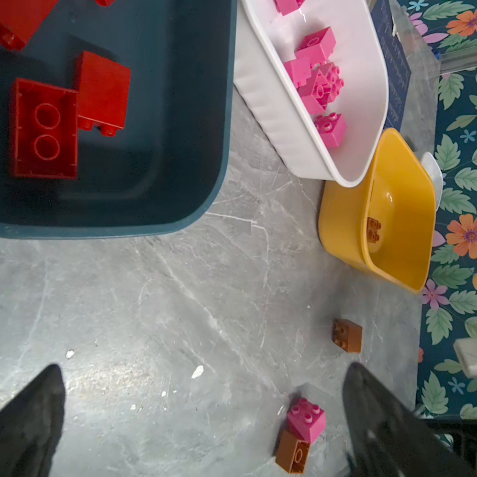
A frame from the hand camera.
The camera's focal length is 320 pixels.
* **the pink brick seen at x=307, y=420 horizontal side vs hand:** right
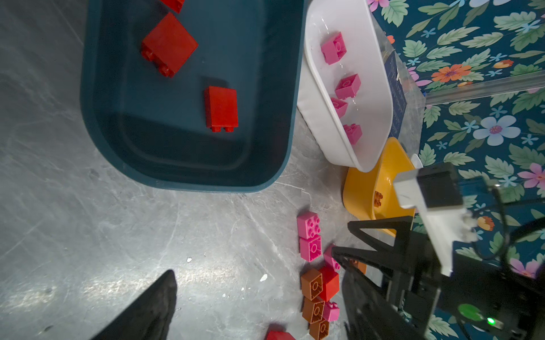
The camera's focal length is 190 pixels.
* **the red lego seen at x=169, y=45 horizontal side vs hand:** left
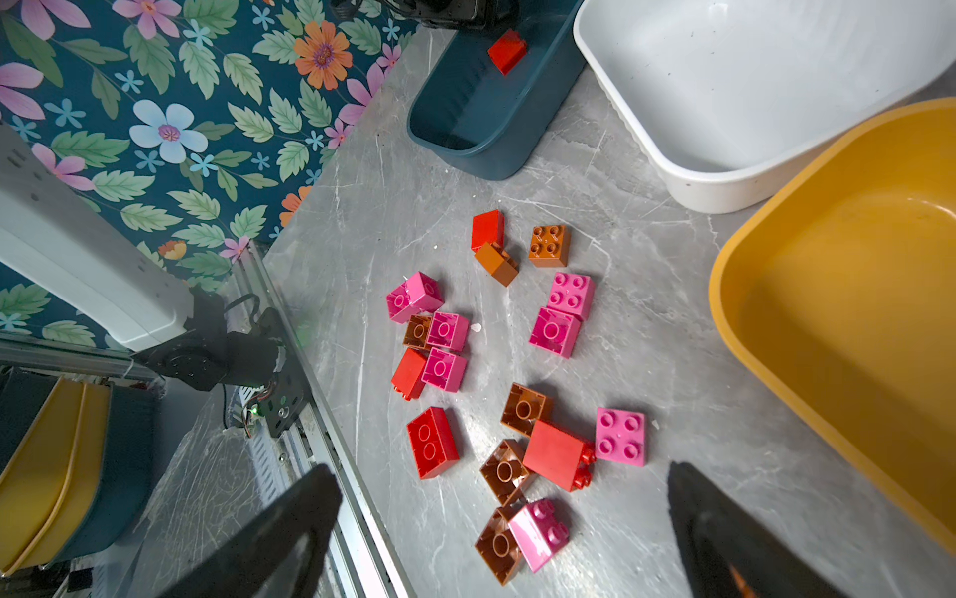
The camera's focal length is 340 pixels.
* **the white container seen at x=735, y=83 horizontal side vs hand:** right
